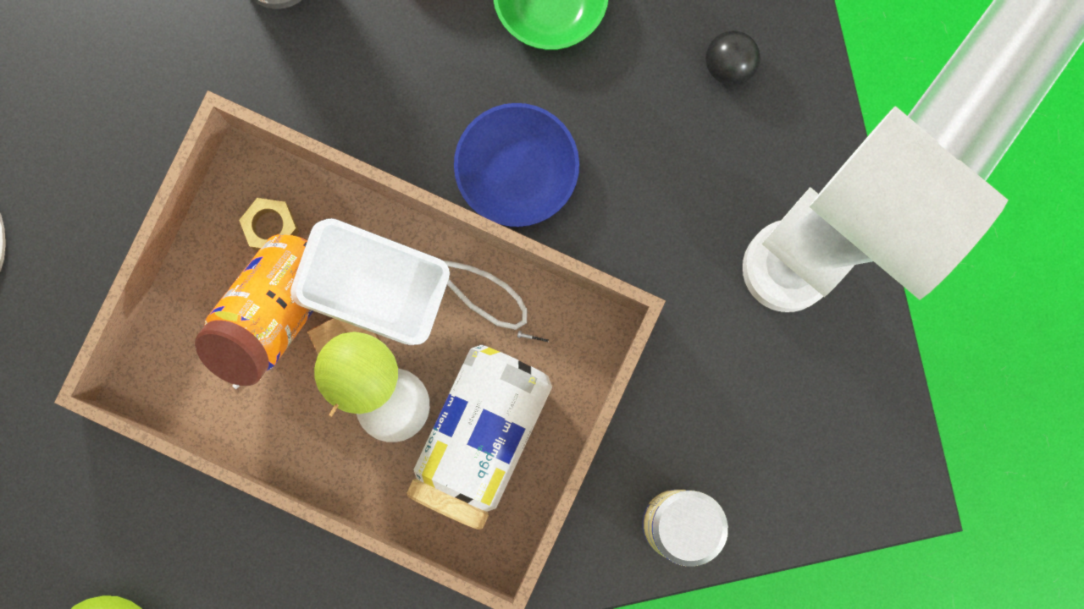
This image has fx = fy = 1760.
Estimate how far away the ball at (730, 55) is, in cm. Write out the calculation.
Real size ≈ 4.2 cm
Endpoints: (713, 38), (751, 76)
Size in pixels = √((751 − 713)² + (76 − 38)²) = 54 px
Depth = focal length × real size ÷ size in pixels = 1760 × 4.2 ÷ 54 = 136.9 cm
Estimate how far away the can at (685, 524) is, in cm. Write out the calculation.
Real size ≈ 5.2 cm
Endpoints: (666, 557), (704, 494)
Size in pixels = √((704 − 666)² + (557 − 494)²) = 74 px
Depth = focal length × real size ÷ size in pixels = 1760 × 5.2 ÷ 74 = 123.7 cm
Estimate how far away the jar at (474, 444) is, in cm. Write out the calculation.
Real size ≈ 12.7 cm
Endpoints: (442, 514), (515, 358)
Size in pixels = √((515 − 442)² + (514 − 358)²) = 172 px
Depth = focal length × real size ÷ size in pixels = 1760 × 12.7 ÷ 172 = 130.0 cm
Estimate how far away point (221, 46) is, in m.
1.406
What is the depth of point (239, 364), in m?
1.287
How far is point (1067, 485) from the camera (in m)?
2.138
